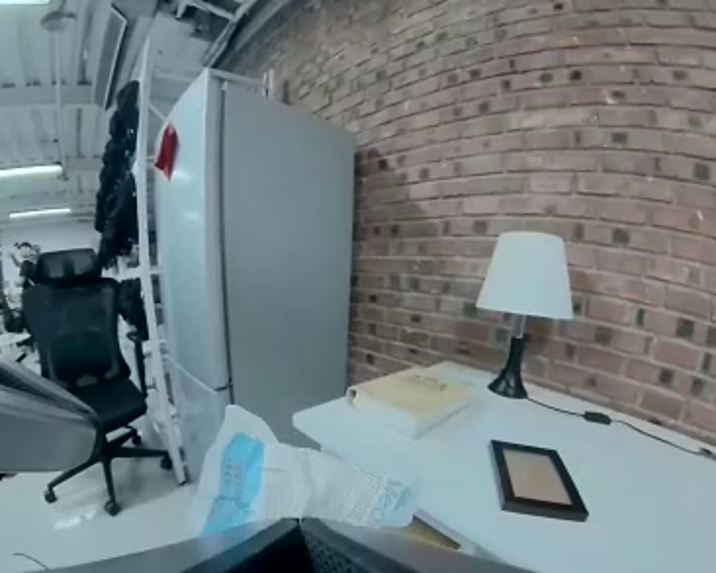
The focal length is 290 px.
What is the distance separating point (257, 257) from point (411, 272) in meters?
0.500

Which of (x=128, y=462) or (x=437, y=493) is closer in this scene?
(x=437, y=493)

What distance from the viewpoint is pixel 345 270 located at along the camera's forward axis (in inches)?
42.36

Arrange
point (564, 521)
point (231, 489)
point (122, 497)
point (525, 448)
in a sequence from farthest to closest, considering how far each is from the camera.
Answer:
point (122, 497), point (525, 448), point (564, 521), point (231, 489)

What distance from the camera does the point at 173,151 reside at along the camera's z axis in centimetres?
77.9

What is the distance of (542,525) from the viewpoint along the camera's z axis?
10.03 inches

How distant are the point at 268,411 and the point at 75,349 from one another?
116.9 cm

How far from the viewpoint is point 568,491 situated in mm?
298

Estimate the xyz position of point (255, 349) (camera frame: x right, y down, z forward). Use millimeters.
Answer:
(-294, 173, 806)

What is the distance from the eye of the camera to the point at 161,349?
3.431 ft

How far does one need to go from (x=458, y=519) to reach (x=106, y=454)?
158.7cm

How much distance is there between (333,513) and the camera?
0.334 ft

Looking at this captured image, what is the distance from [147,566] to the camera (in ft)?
0.134

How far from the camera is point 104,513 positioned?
745 millimetres

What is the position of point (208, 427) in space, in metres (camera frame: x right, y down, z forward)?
(-0.479, 0.437, 0.796)

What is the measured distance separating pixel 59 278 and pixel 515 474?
6.175 ft

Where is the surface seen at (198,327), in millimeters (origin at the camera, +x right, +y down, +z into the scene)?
(-446, 100, 757)

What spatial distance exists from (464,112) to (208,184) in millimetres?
751

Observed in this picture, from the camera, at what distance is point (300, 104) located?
1350mm

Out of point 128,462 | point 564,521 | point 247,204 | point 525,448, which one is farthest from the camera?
point 128,462

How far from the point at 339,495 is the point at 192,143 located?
2.864ft

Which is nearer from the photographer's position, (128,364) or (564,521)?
(564,521)

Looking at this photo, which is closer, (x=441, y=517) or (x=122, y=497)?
(x=441, y=517)
